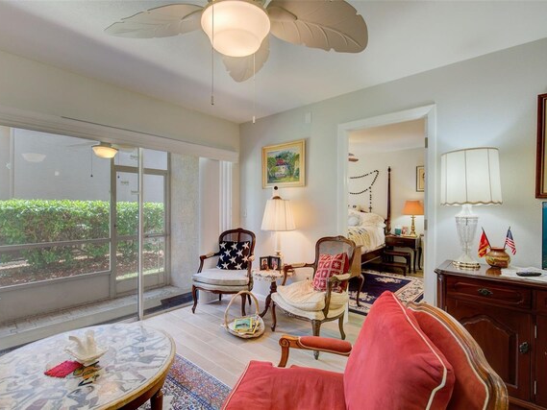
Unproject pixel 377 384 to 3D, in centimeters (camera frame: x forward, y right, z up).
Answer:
(93, 35, -60)

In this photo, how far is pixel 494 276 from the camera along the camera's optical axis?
183cm

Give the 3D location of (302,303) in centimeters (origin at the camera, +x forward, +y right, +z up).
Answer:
(249, 26, -90)

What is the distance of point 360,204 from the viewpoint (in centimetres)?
644

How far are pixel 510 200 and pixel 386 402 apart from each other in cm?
209

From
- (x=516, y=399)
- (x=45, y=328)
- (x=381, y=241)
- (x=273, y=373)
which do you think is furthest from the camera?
(x=381, y=241)

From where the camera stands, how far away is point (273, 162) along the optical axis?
367 centimetres

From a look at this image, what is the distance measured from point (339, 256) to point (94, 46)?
2.79 meters

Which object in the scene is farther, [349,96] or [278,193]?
[278,193]

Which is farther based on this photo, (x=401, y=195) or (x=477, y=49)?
(x=401, y=195)

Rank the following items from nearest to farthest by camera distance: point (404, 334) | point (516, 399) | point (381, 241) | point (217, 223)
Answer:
point (404, 334) < point (516, 399) < point (217, 223) < point (381, 241)

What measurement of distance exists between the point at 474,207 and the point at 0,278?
4.40 metres

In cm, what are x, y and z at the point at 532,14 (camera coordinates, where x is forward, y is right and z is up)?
(181, 163, 121)

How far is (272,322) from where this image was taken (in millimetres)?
3051

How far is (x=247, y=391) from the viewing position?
4.06ft

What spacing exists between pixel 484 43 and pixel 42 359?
11.8 feet

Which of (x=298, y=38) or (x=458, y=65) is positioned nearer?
(x=298, y=38)

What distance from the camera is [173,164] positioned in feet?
13.1

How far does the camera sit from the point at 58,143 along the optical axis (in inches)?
109

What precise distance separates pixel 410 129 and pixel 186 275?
4165 millimetres

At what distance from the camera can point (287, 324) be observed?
3.04m

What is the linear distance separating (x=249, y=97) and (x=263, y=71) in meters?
0.64

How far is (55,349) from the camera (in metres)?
1.58
